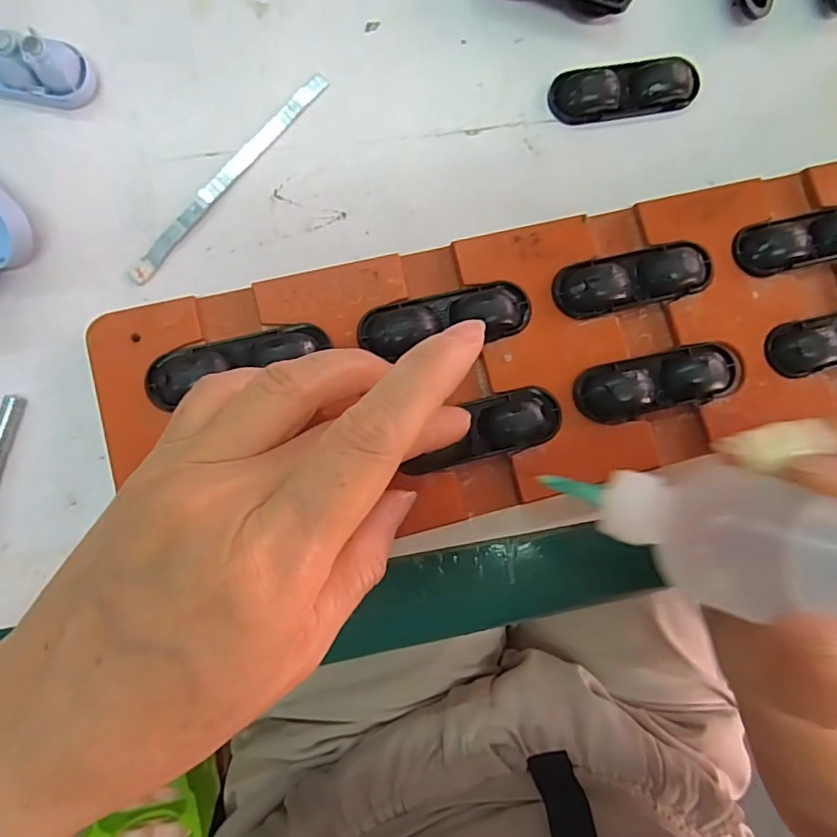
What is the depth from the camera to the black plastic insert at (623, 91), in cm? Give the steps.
Edges: (547, 101), (700, 80)
Real span across the view ≈ 6.1 cm
Span in pixels = √((700 − 547)² + (101 − 80)²) = 154 px
Focal length ≈ 550 px
Depth = focal length × real span ÷ span in pixels = 550 × 6.1 ÷ 154 = 21.8 cm
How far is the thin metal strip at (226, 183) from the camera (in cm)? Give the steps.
Edges: (321, 75), (132, 280)
Real span across the view ≈ 10.2 cm
Span in pixels = √((321 − 132)² + (280 − 75)²) = 279 px
Depth = focal length × real span ÷ span in pixels = 550 × 10.2 ÷ 279 = 20.1 cm
